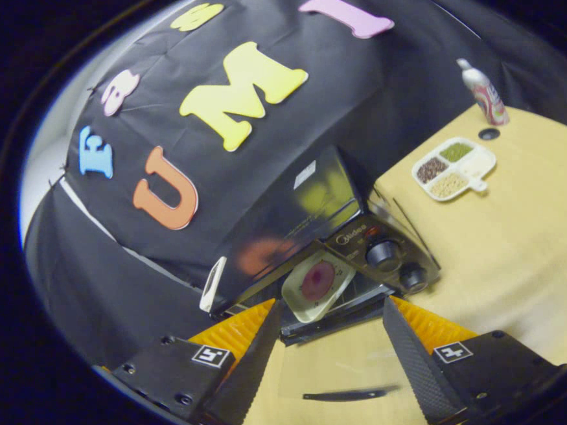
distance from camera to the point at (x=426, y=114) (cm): 45.5
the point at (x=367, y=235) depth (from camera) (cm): 17.2
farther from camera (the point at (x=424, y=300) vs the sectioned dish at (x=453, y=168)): sectioned dish at (x=453, y=168)
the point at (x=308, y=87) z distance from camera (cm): 49.9
